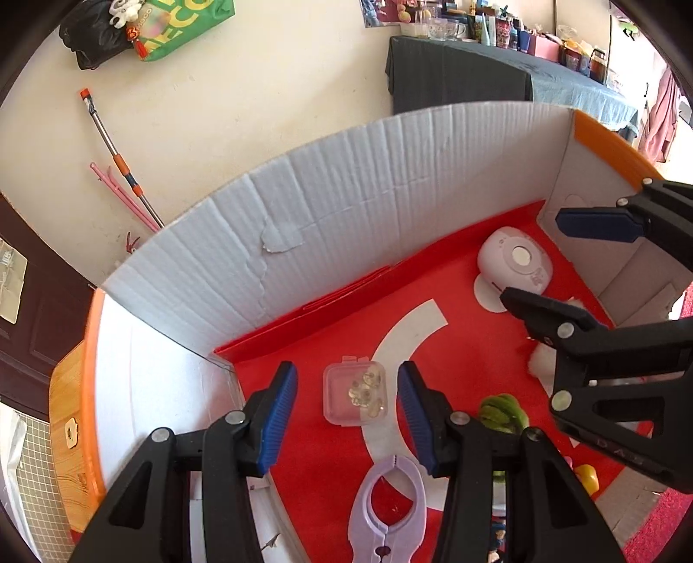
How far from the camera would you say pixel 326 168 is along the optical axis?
9.1cm

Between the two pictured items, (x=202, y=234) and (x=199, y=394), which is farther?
(x=199, y=394)

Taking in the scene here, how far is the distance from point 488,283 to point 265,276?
0.138 metres

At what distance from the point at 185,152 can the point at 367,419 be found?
1.124 metres

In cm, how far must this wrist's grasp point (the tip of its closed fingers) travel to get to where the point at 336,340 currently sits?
3.2

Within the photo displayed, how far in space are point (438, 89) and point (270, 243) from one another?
3.148 feet

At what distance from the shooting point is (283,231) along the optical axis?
0.343 ft

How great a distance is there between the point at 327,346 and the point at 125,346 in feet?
0.368

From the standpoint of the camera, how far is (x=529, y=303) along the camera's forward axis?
0.105m

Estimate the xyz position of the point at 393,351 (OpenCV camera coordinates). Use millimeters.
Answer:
(27, 30, 153)

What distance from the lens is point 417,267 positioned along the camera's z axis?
0.157 m

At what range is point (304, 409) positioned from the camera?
14.5cm

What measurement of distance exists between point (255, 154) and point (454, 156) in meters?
1.088

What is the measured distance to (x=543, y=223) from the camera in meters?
0.168

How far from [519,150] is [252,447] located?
18.7 centimetres

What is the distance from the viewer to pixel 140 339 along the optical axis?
9.0 centimetres

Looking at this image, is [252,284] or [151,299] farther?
[252,284]

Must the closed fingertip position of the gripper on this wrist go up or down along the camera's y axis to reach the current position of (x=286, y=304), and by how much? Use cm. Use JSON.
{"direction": "up", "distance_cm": 3.3}

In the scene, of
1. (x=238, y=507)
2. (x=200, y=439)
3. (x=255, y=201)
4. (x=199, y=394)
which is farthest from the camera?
(x=199, y=394)

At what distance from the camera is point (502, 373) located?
0.134 meters

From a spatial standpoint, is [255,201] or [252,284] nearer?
[255,201]

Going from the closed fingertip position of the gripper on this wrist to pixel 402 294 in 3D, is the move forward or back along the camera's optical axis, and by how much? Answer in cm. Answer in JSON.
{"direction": "forward", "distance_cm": 3.5}

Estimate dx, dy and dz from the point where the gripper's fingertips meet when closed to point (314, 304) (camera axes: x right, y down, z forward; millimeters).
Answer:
(-18, -33, 15)

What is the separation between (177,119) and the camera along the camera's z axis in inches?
25.88

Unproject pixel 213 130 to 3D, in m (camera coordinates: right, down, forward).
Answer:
(-0.515, -0.654, 0.770)

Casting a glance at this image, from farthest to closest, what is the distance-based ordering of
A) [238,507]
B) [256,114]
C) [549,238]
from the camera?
[256,114], [549,238], [238,507]

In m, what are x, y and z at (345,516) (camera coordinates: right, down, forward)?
(-0.001, 0.119, 0.111)
